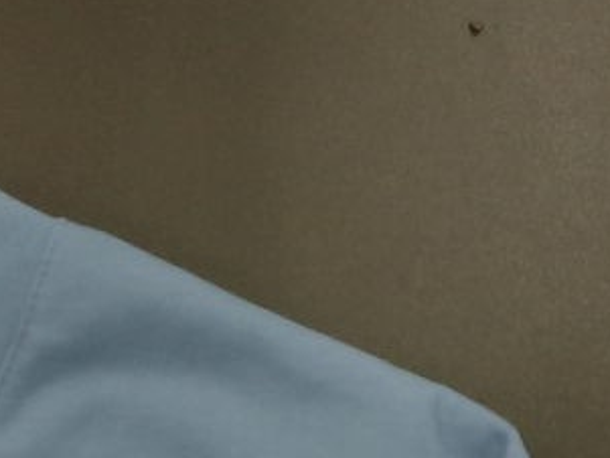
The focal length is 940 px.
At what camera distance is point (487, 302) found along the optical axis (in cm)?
19.8

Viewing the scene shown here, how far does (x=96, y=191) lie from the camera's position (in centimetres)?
20.9

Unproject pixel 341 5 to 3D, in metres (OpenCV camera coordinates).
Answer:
(0.009, -0.054, 0.227)

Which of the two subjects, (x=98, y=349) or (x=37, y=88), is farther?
(x=37, y=88)

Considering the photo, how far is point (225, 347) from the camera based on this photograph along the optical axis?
193mm

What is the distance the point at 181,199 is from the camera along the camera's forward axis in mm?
208

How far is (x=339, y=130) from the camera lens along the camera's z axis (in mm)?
214

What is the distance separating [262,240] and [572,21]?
3.71 inches

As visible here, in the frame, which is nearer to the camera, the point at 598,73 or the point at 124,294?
the point at 124,294

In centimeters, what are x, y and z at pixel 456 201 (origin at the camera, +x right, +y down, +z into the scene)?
(3.4, -0.6, 20.7)

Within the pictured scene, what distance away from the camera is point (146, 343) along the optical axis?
0.195 m

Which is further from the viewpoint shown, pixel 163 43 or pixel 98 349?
pixel 163 43

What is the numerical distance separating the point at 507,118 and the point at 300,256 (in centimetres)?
5.9

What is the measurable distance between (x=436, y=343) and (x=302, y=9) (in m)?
0.088

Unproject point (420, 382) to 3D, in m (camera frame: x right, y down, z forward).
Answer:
(0.023, 0.031, 0.189)

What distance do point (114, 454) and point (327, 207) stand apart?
66 mm

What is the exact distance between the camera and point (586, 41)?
22.2 centimetres

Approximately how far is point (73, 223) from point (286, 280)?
0.151 feet

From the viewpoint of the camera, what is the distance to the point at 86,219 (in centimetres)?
20.7

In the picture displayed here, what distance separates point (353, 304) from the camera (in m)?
0.198

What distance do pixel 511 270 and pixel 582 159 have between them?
1.30 inches
